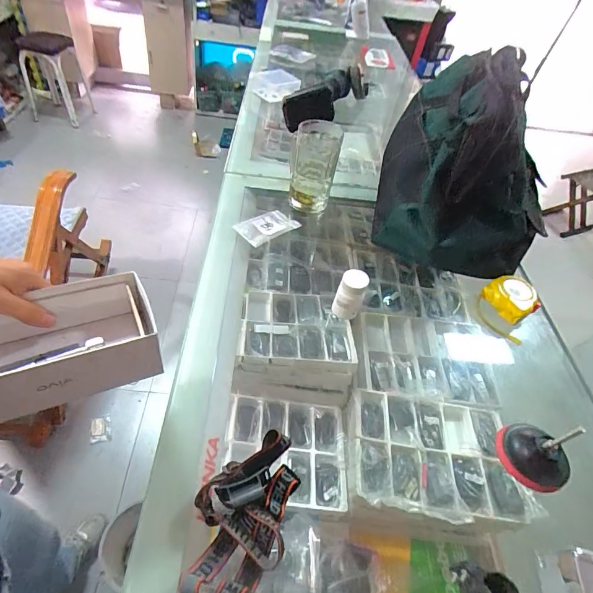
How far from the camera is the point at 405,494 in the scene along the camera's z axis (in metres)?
0.524

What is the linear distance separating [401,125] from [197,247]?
126.0cm

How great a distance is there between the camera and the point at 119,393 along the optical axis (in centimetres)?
127.9

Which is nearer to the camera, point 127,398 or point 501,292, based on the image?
point 501,292

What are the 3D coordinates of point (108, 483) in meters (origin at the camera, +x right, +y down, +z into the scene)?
(-0.592, 0.590, 1.082)

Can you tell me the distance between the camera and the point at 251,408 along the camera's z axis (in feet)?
2.125

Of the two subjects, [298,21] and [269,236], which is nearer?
[269,236]

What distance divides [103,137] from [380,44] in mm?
1837

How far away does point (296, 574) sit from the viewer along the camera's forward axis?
0.480 m

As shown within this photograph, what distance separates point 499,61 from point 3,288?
772 millimetres

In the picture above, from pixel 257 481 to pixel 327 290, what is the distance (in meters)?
0.463

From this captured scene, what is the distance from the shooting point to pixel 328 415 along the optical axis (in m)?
0.648

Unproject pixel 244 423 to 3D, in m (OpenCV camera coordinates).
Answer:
(-0.093, 0.226, 0.640)

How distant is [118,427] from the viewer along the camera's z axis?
3.943 ft

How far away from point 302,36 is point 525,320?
1330mm

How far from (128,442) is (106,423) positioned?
0.118m

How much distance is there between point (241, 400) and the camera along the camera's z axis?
0.646 meters

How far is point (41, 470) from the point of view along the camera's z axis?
107.8cm

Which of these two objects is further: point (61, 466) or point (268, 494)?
point (61, 466)

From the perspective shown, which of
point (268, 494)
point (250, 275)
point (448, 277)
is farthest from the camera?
point (448, 277)

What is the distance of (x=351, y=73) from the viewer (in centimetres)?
104.7

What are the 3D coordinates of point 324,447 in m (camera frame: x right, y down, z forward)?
(0.045, 0.258, 0.622)

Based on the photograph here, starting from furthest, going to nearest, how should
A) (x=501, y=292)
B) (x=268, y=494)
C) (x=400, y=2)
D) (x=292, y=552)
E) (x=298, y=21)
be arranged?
1. (x=400, y=2)
2. (x=298, y=21)
3. (x=501, y=292)
4. (x=292, y=552)
5. (x=268, y=494)
